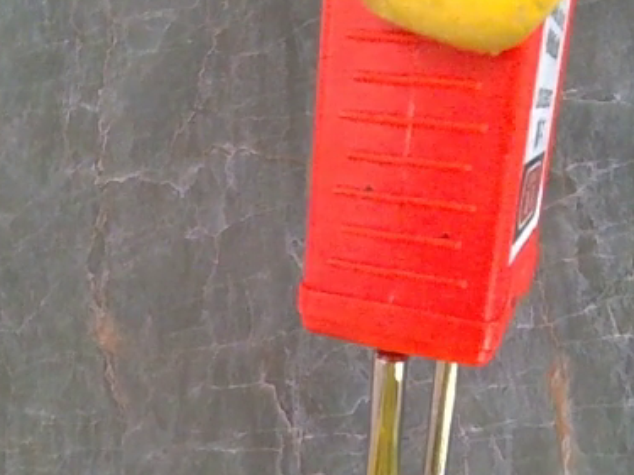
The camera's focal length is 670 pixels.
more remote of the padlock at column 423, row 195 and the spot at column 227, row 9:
spot at column 227, row 9
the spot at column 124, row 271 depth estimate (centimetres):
26.2
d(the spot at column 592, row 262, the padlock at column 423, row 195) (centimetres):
14.7
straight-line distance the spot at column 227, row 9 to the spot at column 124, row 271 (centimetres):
11.0
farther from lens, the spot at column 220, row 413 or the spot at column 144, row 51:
spot at column 144, row 51
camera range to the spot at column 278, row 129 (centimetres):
24.6
